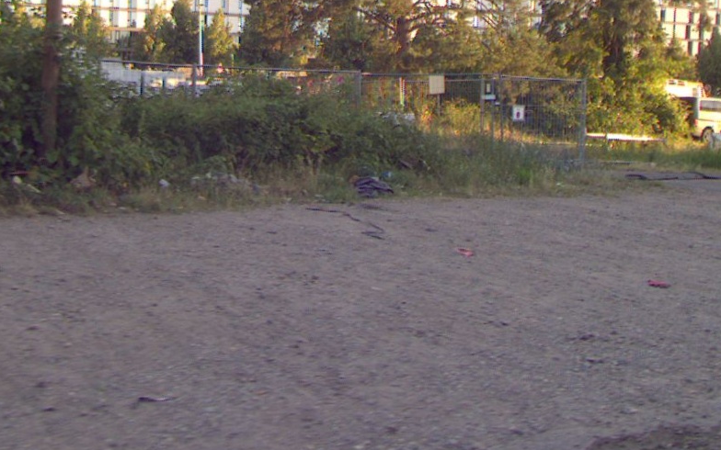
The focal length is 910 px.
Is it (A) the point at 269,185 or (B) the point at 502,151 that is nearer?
(A) the point at 269,185

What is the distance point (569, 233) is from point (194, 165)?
174 inches

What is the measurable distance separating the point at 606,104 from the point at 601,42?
6.50 meters

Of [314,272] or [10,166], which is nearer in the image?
[314,272]

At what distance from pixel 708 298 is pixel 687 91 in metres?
33.5

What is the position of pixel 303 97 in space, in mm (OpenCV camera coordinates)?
(-915, -1939, 14229)

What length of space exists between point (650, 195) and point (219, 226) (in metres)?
7.62

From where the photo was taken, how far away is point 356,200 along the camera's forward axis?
36.2ft

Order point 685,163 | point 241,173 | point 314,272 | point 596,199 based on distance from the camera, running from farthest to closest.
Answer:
point 685,163 > point 596,199 > point 241,173 > point 314,272

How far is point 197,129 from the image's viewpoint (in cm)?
1189

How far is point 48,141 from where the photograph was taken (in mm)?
9901

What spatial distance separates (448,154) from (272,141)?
3.43 meters

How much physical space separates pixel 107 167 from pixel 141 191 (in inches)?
18.8

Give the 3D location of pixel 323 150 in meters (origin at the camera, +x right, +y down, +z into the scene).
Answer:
(-0.56, -1.07, 13.41)

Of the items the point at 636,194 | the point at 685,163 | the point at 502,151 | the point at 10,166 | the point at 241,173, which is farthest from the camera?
the point at 685,163

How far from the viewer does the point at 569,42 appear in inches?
1442

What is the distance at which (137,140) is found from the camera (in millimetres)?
10666

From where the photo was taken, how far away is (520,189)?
534 inches

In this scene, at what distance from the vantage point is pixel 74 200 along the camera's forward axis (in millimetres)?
9219

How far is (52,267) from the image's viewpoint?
21.4ft

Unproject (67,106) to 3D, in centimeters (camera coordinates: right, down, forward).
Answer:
(-335, -128, 996)

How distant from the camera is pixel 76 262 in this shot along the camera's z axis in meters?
6.69

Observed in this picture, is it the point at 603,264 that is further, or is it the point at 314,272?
the point at 603,264
